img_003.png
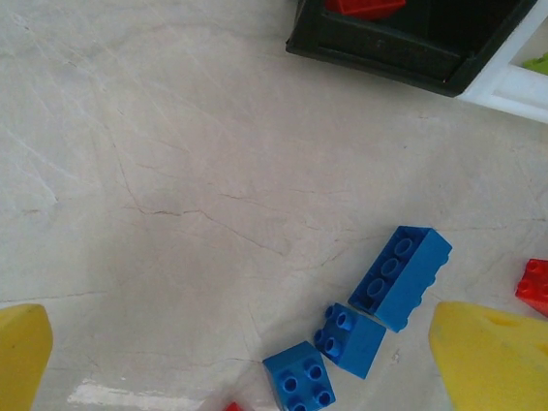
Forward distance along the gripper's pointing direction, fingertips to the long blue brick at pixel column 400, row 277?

approximately 10.7 centimeters

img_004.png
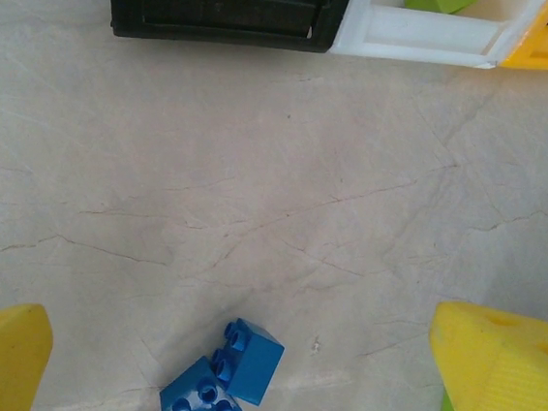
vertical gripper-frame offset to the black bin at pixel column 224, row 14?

up: 6.3 centimeters

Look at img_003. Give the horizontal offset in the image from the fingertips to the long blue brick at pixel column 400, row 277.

right: 9.6 centimeters

